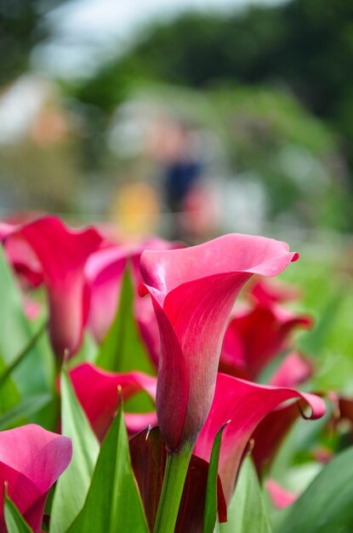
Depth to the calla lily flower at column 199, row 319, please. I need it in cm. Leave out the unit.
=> 56.6
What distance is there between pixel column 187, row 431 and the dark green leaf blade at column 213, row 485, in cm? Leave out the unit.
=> 2.9
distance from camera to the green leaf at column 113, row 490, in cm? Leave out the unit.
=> 58.8
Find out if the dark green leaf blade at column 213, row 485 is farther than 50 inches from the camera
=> Nope.
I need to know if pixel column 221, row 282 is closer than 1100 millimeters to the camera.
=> Yep.
